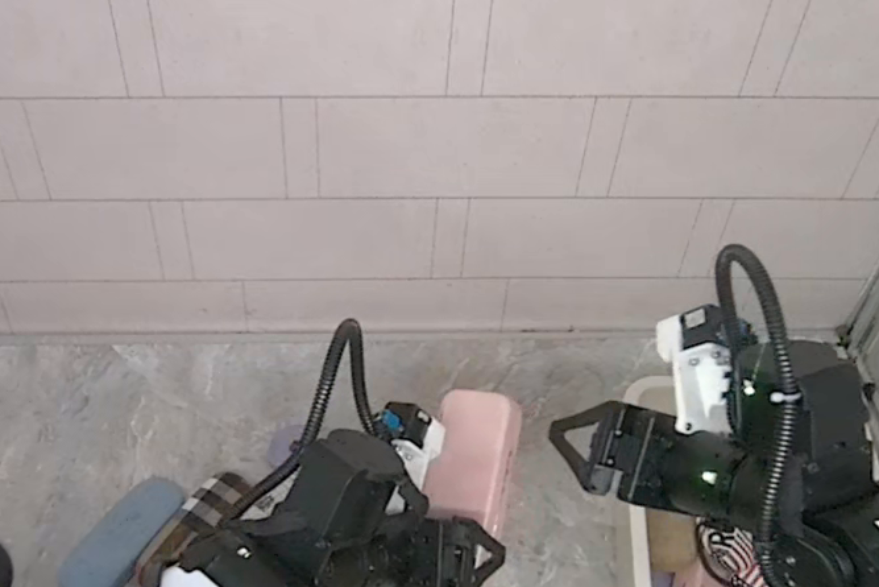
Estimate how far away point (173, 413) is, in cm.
114.8
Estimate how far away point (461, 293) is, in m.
1.214
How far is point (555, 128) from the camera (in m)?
1.050
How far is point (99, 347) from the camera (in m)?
1.207
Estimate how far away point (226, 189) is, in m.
1.102
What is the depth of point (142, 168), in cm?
107.9
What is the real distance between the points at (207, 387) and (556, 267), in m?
0.452
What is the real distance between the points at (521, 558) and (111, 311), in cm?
61.0
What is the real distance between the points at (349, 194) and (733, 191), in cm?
43.9
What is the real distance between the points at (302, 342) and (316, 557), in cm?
62.7
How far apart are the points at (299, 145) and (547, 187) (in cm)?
28.4
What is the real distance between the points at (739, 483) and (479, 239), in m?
0.604
